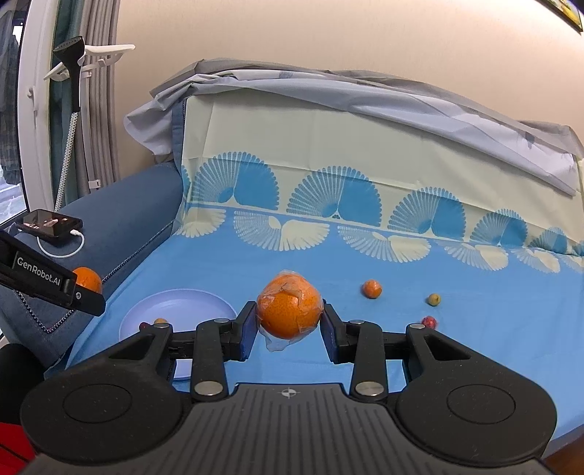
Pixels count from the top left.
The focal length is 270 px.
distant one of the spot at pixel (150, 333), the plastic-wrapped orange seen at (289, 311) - The plastic-wrapped orange seen at (289, 311)
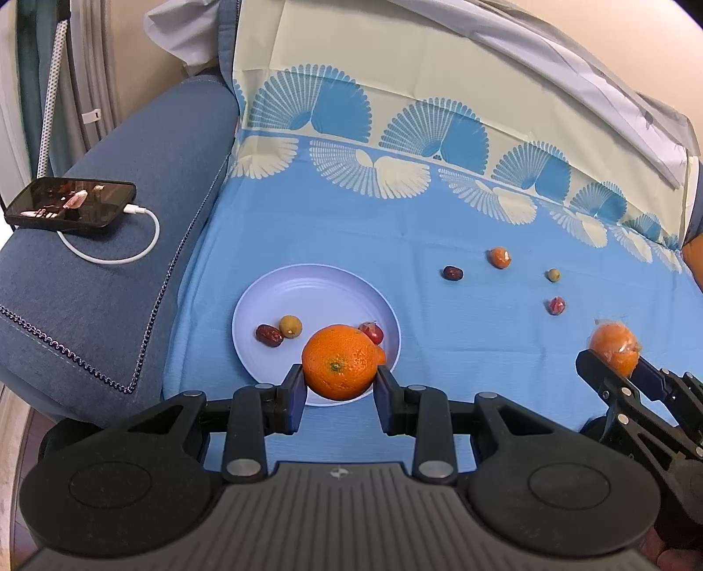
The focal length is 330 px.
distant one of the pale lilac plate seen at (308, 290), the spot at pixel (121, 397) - The pale lilac plate seen at (308, 290)
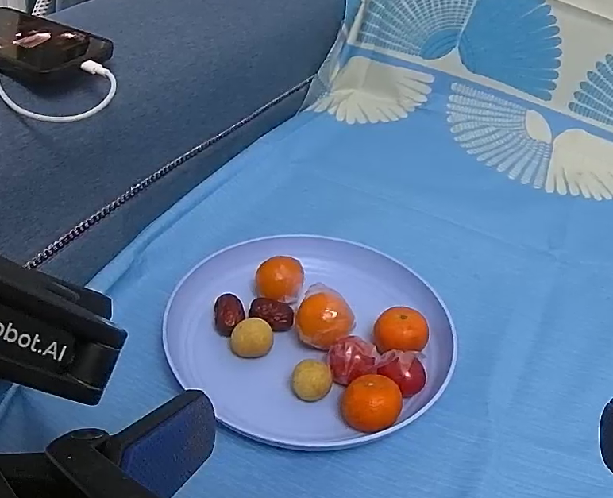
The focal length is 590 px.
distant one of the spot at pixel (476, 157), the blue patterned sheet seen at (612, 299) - The spot at pixel (476, 157)
